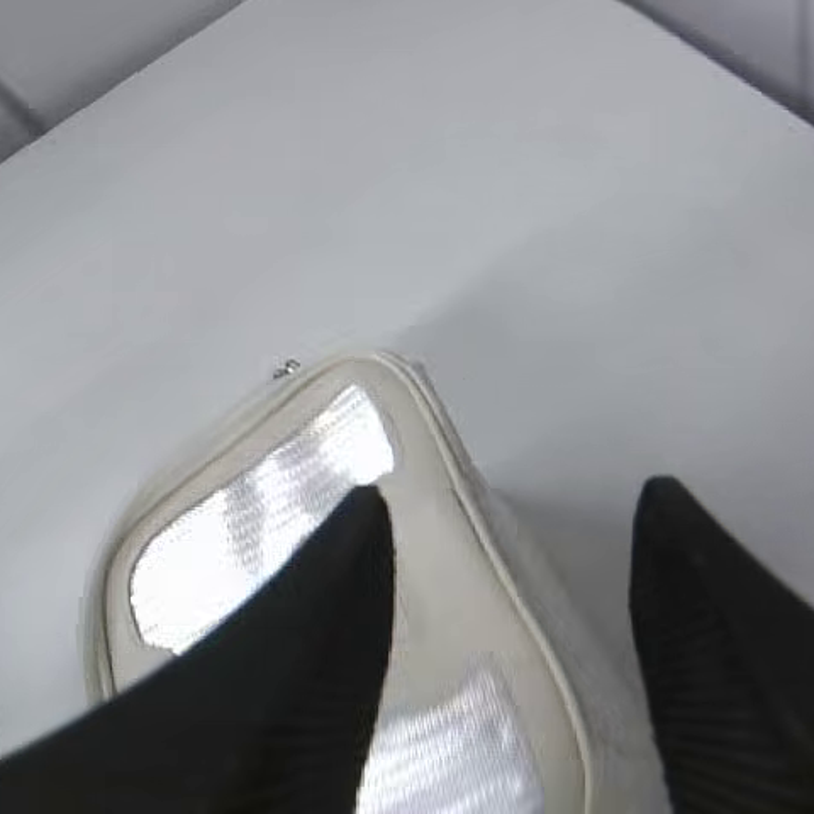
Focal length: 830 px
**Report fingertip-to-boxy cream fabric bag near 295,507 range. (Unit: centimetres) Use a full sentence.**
The distance separating the boxy cream fabric bag near 295,507 from the fingertips is 20.6 centimetres.

